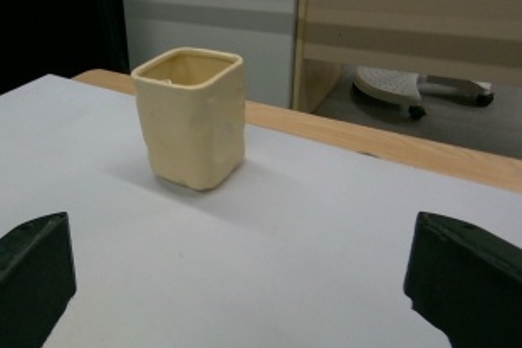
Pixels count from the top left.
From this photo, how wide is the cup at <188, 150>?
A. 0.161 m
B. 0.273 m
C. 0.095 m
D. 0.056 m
C

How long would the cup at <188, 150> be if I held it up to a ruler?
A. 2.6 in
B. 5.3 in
B

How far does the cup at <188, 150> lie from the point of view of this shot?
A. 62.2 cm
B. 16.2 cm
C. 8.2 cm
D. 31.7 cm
D

